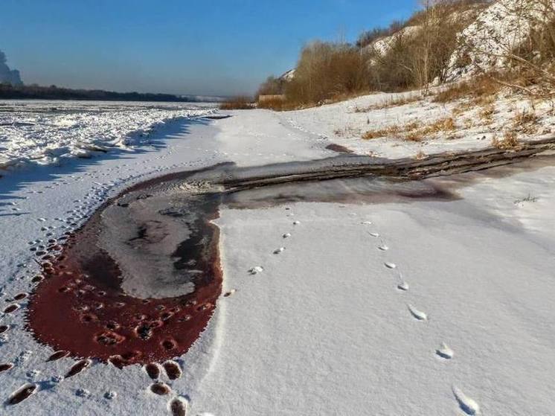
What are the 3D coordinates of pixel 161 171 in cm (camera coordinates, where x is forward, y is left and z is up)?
(644, 193, 61)

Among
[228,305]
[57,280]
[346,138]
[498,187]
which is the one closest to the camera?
[228,305]

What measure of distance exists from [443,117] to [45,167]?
30.6 ft

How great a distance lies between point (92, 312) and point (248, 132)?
9725 mm

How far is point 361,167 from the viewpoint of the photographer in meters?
6.29

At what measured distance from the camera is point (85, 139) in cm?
842

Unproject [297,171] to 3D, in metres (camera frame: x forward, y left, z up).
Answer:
(6.20, -0.32, 0.59)

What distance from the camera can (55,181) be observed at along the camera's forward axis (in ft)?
17.9

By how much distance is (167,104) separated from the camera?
159 feet

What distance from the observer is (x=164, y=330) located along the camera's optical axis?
216cm

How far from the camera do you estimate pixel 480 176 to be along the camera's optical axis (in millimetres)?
5078

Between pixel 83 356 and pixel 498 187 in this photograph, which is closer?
pixel 83 356

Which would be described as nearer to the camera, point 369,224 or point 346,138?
point 369,224

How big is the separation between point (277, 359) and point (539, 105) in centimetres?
824

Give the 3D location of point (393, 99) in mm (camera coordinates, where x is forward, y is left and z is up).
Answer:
(17500, -5244, 4924)

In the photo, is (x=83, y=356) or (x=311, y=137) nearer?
(x=83, y=356)

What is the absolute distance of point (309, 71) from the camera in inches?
1278

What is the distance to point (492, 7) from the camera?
11.5 meters

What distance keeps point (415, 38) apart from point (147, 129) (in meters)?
16.4

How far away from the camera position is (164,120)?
1462 cm

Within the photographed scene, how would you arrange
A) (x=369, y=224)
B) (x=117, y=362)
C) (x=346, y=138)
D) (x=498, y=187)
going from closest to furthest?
(x=117, y=362) → (x=369, y=224) → (x=498, y=187) → (x=346, y=138)

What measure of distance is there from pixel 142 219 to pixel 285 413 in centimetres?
313

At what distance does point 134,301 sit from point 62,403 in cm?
94
